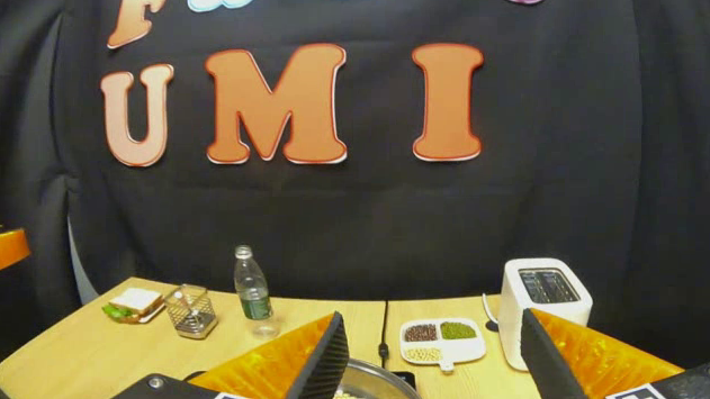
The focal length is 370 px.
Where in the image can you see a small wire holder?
[191, 309]

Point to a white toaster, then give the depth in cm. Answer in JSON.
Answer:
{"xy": [545, 295], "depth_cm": 50.7}

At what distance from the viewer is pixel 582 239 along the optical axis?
840 mm

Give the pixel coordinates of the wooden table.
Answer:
(78, 365)

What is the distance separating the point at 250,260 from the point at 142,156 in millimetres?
512

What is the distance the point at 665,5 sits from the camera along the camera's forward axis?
1.918ft

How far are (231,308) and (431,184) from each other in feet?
1.995

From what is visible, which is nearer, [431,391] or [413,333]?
[431,391]

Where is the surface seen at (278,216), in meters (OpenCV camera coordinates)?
(-0.199, 0.052, 0.927)

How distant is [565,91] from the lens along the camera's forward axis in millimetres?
784

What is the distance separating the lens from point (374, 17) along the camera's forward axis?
80.6 cm

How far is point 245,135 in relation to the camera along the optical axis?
0.894 m

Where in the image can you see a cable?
(383, 326)

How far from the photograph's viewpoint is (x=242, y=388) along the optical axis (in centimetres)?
9.5

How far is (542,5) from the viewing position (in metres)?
0.749

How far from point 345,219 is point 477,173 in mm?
352

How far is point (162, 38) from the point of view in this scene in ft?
2.718

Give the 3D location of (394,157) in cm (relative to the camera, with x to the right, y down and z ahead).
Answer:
(9.4, -11.3, 86.5)

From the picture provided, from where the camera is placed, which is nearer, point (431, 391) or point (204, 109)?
point (431, 391)

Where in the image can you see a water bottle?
(253, 290)

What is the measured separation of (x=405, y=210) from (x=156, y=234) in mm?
708
